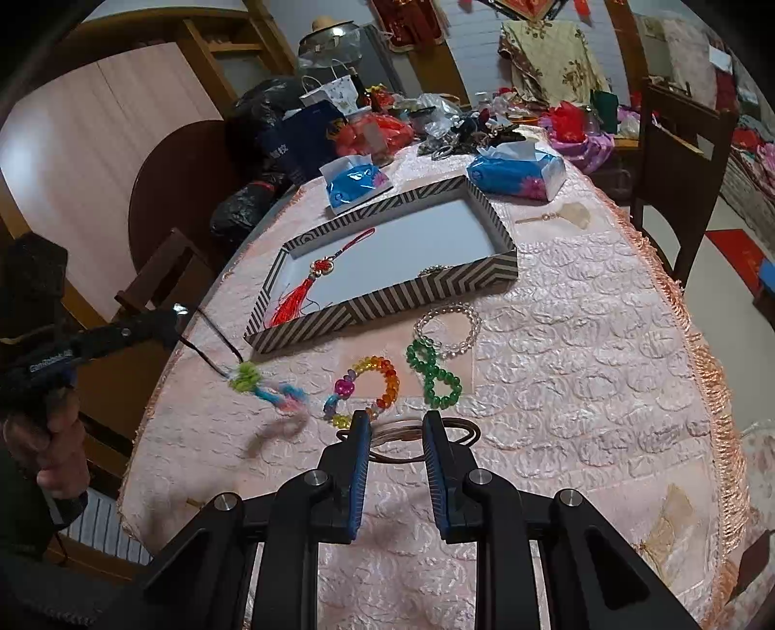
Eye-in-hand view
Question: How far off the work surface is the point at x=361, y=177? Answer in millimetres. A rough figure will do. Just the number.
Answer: 45

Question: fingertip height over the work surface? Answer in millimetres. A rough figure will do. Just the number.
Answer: 96

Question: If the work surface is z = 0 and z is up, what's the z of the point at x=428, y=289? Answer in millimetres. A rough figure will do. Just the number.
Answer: 19

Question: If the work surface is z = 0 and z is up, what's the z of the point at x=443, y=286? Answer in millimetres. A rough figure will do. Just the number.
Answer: 17

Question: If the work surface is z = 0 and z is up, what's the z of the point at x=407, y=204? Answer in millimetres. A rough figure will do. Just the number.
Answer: 17

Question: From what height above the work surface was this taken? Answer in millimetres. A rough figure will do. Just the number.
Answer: 211

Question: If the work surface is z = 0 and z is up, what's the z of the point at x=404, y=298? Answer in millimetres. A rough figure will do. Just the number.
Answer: 17

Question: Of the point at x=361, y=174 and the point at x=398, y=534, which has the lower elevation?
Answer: point at x=398, y=534

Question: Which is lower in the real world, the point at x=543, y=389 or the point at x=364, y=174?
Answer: point at x=543, y=389

